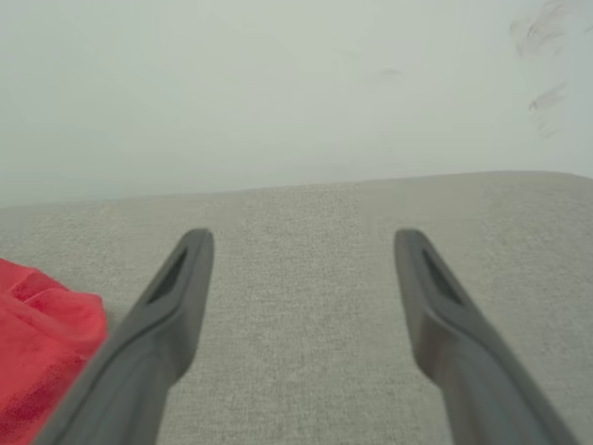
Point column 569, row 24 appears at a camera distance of 21.5 inches.
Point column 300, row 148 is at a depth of 24.3 inches.
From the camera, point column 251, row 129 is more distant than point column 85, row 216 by 6.3 inches.
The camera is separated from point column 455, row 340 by 3.1 inches.
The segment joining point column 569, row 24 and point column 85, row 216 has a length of 23.5 inches.
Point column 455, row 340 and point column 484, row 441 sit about 0.7 inches from each other.
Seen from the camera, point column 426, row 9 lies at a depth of 21.0 inches.
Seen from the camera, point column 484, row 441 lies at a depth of 2.6 inches.
